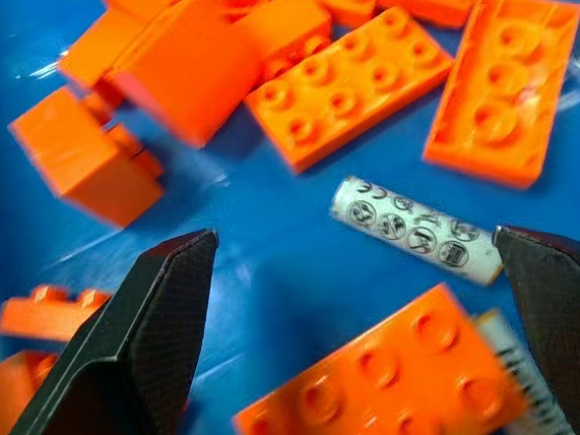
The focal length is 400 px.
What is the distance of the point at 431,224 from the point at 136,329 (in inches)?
3.21

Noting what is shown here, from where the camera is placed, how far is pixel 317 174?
0.128 metres

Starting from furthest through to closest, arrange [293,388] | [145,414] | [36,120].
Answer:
[36,120]
[293,388]
[145,414]

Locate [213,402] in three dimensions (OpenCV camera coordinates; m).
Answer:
(-0.020, 0.050, 0.108)

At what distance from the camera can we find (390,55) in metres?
0.130

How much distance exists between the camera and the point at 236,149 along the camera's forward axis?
13.5 cm

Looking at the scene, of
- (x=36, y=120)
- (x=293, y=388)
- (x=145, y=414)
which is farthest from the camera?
(x=36, y=120)

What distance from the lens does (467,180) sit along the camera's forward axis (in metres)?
0.121

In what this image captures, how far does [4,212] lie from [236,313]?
86 mm

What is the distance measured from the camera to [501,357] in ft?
0.313

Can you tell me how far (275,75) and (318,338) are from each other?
0.280 ft

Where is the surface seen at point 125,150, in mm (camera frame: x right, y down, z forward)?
(-47, -19, 114)

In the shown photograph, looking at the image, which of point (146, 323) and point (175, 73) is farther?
point (175, 73)

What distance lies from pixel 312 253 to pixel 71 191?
6.8 cm

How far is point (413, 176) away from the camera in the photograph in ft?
0.405

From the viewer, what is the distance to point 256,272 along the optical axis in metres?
0.120

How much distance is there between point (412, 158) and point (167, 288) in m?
0.087

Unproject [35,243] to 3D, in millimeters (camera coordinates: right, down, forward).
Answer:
(-82, 8, 129)

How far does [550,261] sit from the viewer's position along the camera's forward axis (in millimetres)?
79

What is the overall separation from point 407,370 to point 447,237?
39mm

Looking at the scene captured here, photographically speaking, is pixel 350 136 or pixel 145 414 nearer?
pixel 145 414

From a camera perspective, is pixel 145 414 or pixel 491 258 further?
pixel 491 258

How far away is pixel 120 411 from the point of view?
6.1cm
